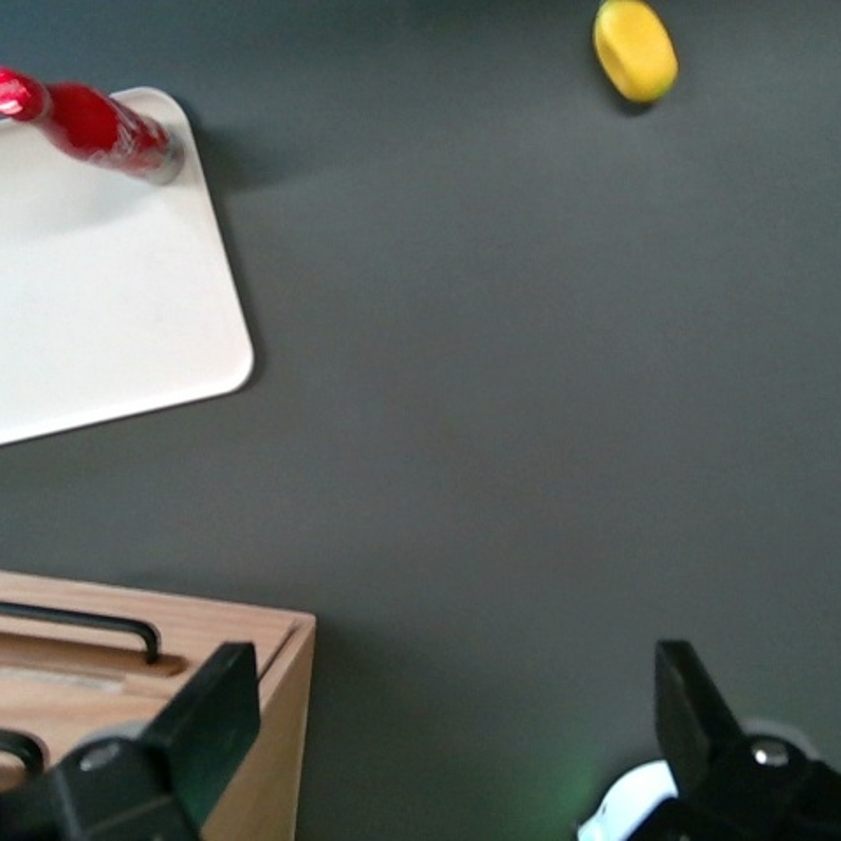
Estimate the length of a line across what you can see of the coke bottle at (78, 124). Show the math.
Actual size: about 5.0 cm
Edges: (64, 153), (97, 89)
Apparent size = sqrt((97 - 64)^2 + (153 - 89)^2) = 72 px
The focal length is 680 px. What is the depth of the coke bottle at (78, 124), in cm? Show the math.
Depth = focal length * actual size / apparent size = 680 * 5.0 / 72 = 47.2 cm
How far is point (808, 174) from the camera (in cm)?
60.3
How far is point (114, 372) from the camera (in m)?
0.612
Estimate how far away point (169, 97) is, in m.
0.573
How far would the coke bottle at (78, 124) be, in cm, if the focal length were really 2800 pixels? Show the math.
Depth = focal length * actual size / apparent size = 2800 * 5.0 / 72 = 194.4 cm
